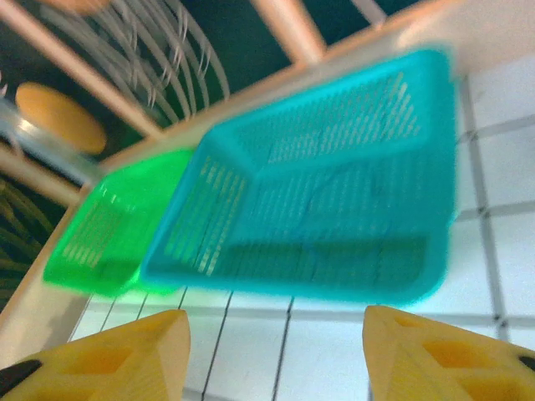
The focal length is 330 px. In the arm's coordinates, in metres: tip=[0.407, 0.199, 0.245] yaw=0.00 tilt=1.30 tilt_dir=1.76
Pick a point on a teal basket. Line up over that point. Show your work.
Teal basket: at (318, 195)
Where the gripper would land: below the picture
Gap right in the picture ~ -0.071 m
Gap up in the picture ~ 0.277 m
Picture right, in the arm's axes = (cos(yaw), sin(yaw)) = (cos(0.00), sin(0.00)) = (1.000, 0.000)
Picture up, in the arm's axes = (-sin(yaw), cos(yaw)) = (0.000, 1.000)
Move = gap right * picture right + gap up * picture up = -0.071 * (1.000, 0.000) + 0.277 * (0.000, 1.000) = (-0.071, 0.277) m
New position = tip + move = (0.407, 0.199) + (-0.071, 0.277) = (0.336, 0.476) m
Distance to move = sqrt((-0.071)**2 + 0.277**2) = 0.286 m
Lined up already (within 0.02 m)? 0.286 >= 0.02, so no
